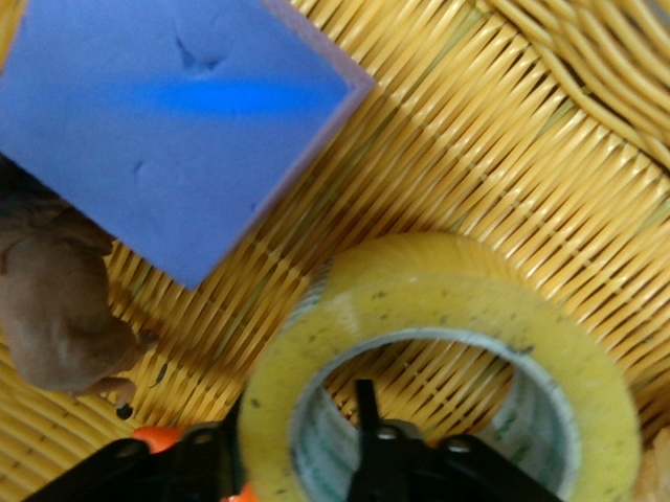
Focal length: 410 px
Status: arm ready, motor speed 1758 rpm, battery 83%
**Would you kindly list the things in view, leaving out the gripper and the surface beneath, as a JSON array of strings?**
["roll of yellowish tape", "blue square block", "brown animal-like figure", "orange object, mostly hidden"]

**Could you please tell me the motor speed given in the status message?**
1758 rpm

**What is the Euclidean distance between the spot at (629, 474) and the spot at (453, 320)? Report lengths in cm. No need to be exact. Just the number.**
6

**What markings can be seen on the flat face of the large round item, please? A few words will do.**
Small dark specks

**Estimate depth: the spot at (515, 394). Report lengths in cm. No need to be exact. Just the number.**
15

**Of the tape located at (451, 293) and the spot at (602, 181), which lies nearer to the camera?**
tape located at (451, 293)

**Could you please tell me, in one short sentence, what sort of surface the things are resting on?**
They are resting on a yellowish woven wicker surface.

**how far is it the tape located at (451, 293) to the spot at (239, 135)
Report lengths in cm. No need to be exact. Just the number.**
6

